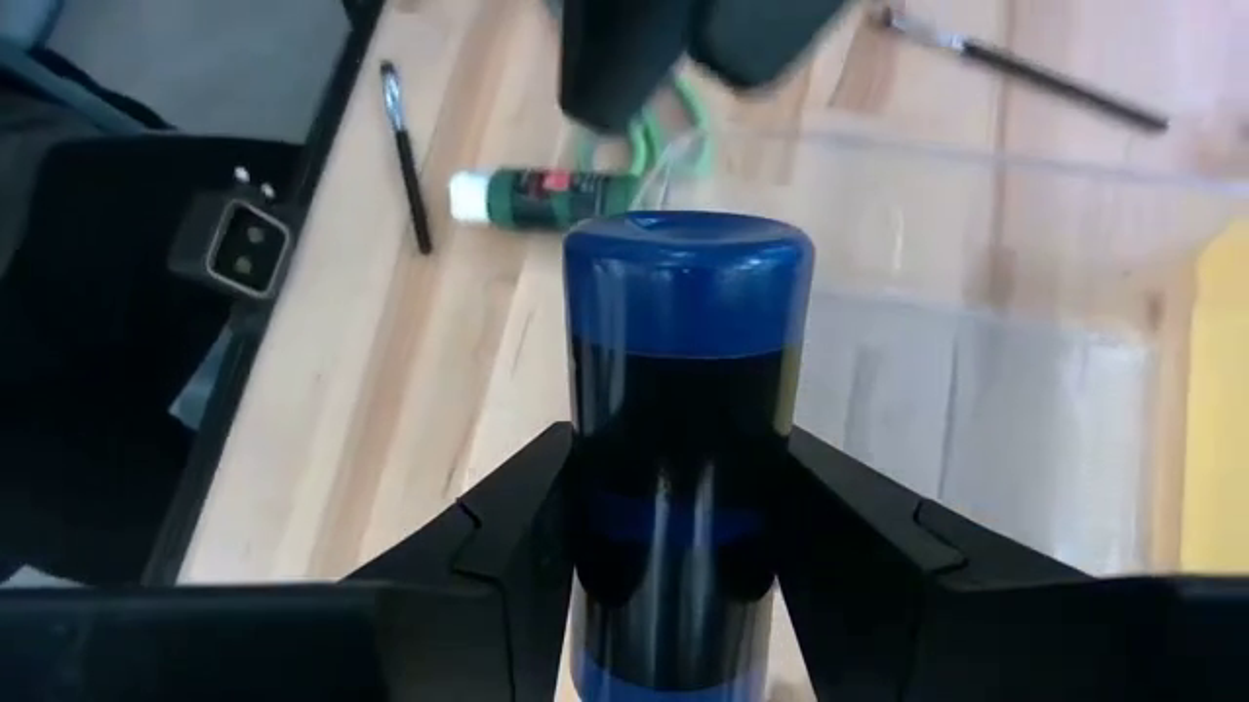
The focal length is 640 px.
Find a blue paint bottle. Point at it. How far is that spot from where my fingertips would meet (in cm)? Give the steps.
Where the fingertips would meet: at (683, 456), depth ≈ 10.9 cm
Blue paint bottle: at (682, 392), depth ≈ 7.6 cm
Forward = object depth − fingertip depth = 7.6 − 10.9 = -3.3 cm
Right of the fingertips ≈ -0.3 cm
Down from the fingertips ≈ -1.3 cm
Total distance = √(forward² + right² + down²) = √((-3.3)² + (-0.3)² + (-1.3)²) = 3.6 cm
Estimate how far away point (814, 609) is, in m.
0.08
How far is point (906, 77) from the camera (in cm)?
34.0
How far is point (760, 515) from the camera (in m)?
0.09
